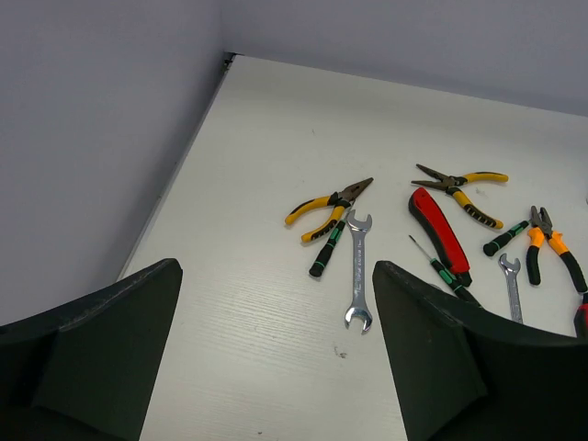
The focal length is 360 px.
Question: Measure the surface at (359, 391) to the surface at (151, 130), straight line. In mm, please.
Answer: 446 mm

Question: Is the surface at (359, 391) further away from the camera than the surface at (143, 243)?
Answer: no

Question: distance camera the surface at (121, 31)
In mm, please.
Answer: 403 mm

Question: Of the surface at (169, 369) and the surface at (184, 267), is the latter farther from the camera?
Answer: yes

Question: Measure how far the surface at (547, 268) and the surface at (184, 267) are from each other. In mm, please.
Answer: 504 mm

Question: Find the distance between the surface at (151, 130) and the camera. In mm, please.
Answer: 519 mm

